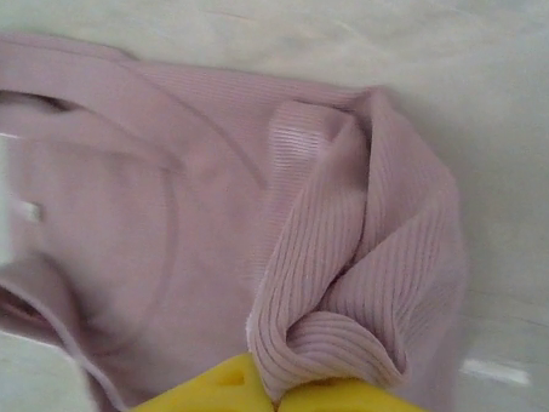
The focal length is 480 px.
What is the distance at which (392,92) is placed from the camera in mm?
182

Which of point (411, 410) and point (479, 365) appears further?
point (479, 365)

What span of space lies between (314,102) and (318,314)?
0.126 metres

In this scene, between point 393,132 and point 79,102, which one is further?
point 79,102

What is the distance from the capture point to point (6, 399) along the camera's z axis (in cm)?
37.4

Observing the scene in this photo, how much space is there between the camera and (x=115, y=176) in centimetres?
26.0

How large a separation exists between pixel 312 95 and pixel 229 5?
55 mm

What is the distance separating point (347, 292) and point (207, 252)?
157mm

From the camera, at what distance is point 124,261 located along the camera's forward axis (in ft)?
0.895

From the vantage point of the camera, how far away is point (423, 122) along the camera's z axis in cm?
18.0

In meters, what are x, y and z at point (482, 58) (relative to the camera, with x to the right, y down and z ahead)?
(0.073, -0.051, 0.165)

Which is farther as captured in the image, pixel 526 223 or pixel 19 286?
pixel 19 286

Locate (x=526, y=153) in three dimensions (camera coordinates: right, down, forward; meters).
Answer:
(0.088, -0.018, 0.167)

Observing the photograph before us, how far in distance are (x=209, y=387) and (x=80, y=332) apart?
9.65 inches

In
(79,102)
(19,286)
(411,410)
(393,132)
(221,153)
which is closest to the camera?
(411,410)

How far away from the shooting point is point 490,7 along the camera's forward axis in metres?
0.161

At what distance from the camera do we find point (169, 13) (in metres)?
0.218

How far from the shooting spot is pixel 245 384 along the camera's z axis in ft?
0.258

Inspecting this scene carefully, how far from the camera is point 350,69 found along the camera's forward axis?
18.7 centimetres

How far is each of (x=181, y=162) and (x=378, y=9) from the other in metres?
0.116

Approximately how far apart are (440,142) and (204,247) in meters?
0.126

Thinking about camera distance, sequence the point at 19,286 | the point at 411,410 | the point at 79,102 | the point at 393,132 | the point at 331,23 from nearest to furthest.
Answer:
the point at 411,410 < the point at 393,132 < the point at 331,23 < the point at 79,102 < the point at 19,286

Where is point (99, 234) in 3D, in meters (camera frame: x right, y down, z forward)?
(-0.102, 0.017, 0.277)
